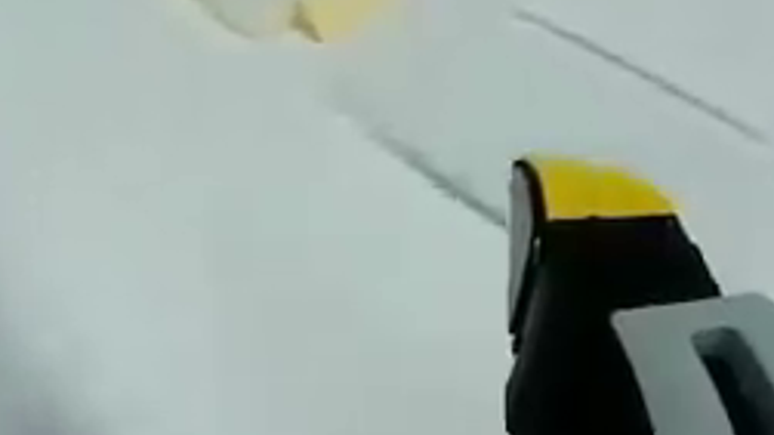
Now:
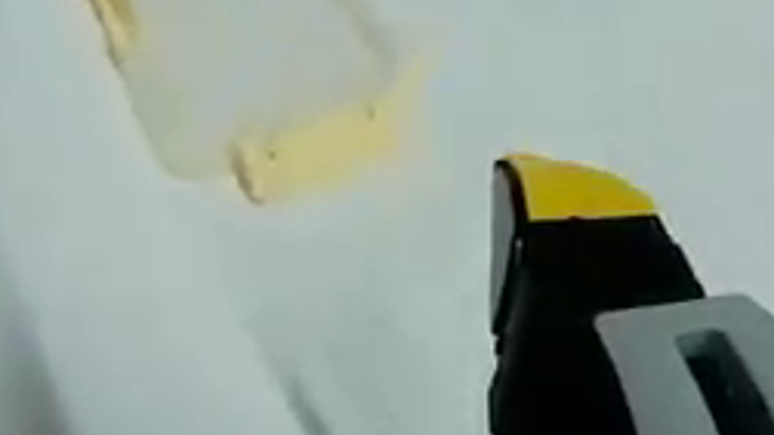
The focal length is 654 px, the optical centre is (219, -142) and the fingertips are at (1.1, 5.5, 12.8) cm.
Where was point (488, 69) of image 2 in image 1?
out of view
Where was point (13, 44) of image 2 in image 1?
out of view
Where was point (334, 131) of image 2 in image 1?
out of view
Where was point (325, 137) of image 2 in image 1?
out of view
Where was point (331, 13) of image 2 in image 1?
out of view
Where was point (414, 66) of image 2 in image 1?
out of view
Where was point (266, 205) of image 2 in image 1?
[328, 41]
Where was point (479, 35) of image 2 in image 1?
out of view
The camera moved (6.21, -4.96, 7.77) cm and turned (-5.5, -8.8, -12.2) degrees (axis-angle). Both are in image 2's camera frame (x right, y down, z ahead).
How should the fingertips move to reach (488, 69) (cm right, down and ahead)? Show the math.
In image 1: out of view, so can't triangulate
Depth ≈ 25.3 cm
Right of the camera ≈ 11.5 cm
Down from the camera ≈ 9.1 cm
Offset = (right, down, depth) − fingertips = (11.5, 9.1, 25.3) − (1.1, 5.5, 12.8) = (10.4, 3.6, 12.5) cm
Between the fingers? no
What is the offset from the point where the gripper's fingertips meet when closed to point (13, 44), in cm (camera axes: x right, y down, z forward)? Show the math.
In image 1: out of view, so can't triangulate
Depth ≈ 25.4 cm
Right of the camera ≈ -8.5 cm
Down from the camera ≈ 7.7 cm
Offset = (right, down, depth) − fingertips = (-8.5, 7.7, 25.4) − (1.1, 5.5, 12.8) = (-9.6, 2.2, 12.6) cm
Between the fingers? no
